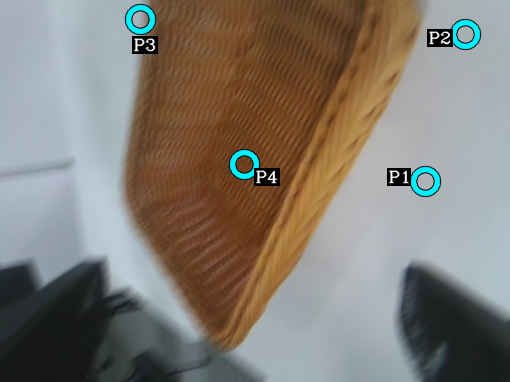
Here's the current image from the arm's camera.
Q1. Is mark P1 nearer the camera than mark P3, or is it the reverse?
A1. mark P1

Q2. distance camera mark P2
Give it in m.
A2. 0.222

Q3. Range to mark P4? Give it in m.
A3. 0.374

